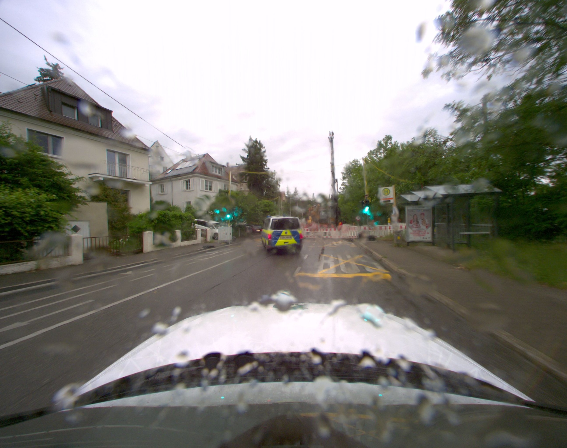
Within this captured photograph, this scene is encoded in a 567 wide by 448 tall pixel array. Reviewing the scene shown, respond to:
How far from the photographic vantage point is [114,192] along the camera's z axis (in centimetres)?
1554

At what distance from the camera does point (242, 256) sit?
10351 mm

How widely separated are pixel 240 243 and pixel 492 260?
1505 cm

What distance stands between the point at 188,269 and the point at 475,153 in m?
9.26

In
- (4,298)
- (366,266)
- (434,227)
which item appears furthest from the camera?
(434,227)

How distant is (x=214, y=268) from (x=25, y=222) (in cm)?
647

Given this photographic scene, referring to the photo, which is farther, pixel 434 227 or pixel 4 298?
pixel 434 227

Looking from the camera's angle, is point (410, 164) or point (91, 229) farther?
point (91, 229)

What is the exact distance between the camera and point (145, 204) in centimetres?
1883

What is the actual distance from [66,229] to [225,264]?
20.9ft

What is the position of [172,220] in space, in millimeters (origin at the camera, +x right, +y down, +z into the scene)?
(-7748, -158, 14262)

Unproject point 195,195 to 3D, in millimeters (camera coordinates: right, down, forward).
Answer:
(-12612, -3691, 29123)

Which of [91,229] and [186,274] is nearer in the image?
[186,274]

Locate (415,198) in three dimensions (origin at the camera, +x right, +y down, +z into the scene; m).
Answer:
(6.42, -1.21, 10.67)

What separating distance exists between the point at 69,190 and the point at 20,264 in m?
5.30

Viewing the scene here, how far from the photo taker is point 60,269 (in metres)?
7.64

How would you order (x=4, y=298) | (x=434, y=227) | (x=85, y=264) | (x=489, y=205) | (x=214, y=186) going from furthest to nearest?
(x=214, y=186), (x=434, y=227), (x=489, y=205), (x=85, y=264), (x=4, y=298)

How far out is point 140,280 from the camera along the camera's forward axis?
5992mm

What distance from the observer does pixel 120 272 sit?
289 inches

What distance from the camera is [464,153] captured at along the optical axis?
5704mm

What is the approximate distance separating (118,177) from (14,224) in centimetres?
1077

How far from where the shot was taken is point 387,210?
17.8 metres

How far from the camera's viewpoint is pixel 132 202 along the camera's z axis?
17935mm
